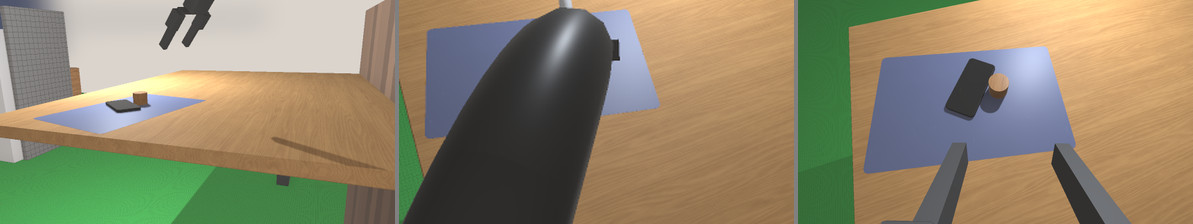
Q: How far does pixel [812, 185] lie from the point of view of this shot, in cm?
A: 104.3 centimeters
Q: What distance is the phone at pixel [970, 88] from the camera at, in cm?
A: 32.6 centimeters
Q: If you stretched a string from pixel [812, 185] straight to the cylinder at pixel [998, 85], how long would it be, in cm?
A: 163.6 centimeters
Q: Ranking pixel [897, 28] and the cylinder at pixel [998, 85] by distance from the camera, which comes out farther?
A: Pixel [897, 28]
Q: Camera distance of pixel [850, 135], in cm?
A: 116.9 centimeters
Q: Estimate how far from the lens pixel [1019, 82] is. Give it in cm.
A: 34.4 centimeters
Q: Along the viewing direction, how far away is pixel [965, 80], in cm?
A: 33.2 centimeters
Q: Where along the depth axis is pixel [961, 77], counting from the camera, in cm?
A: 33.4 centimeters
